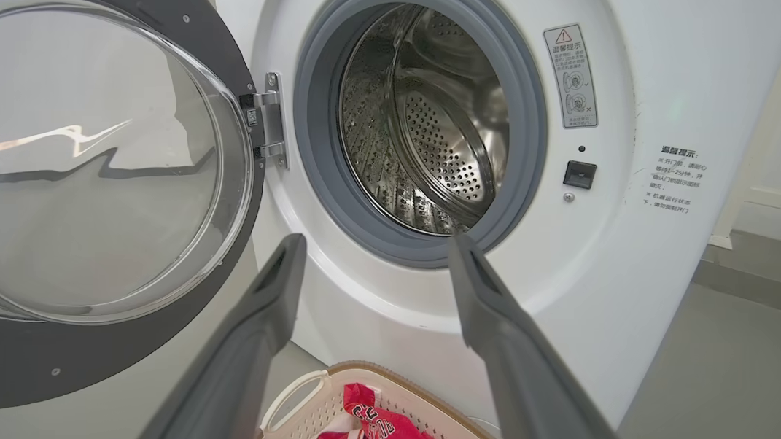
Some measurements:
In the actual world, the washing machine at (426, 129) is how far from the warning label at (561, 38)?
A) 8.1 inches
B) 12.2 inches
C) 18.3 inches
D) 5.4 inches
C) 18.3 inches
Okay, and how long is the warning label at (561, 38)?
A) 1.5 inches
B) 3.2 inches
B) 3.2 inches
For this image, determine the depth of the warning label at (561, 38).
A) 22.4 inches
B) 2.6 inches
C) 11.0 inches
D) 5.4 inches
C) 11.0 inches
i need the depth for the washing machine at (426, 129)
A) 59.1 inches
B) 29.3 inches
B) 29.3 inches
